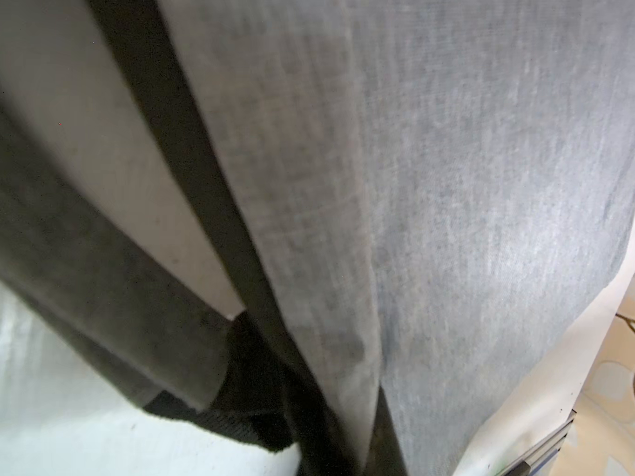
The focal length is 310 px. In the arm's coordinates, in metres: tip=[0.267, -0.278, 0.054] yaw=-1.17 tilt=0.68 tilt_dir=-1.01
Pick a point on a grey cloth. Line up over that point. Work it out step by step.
Grey cloth: pixel (426, 93)
Where the gripper would land: (293, 332)
Gap right in the picture ≈ 0.020 m
Gap up in the picture ≈ 0.081 m
Picture right, in the arm's axes = (cos(yaw), sin(yaw)) = (cos(-1.17), sin(-1.17)) = (0.390, -0.921)
Picture up, in the arm's axes = (-sin(yaw), cos(yaw)) = (0.921, 0.390)
Move = gap right * picture right + gap up * picture up = 0.020 * (0.390, -0.921) + 0.081 * (0.921, 0.390) = (0.082, 0.013) m
Goal = tip + move = (0.267, -0.278) + (0.082, 0.013) = (0.349, -0.265) m
Distance to move = sqrt(0.082^2 + 0.013^2) = 0.083 m
Lined up already (within 0.02 m)? 0.083 >= 0.02, so no
